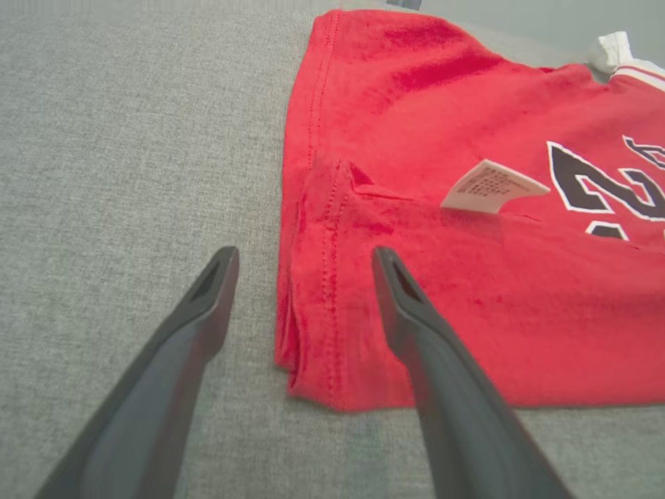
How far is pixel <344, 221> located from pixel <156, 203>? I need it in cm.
7.6
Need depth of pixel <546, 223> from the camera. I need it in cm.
15.5
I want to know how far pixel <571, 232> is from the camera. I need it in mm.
158
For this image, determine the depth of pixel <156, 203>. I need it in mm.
128
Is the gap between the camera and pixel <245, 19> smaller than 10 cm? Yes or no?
no
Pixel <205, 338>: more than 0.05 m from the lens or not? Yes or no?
yes
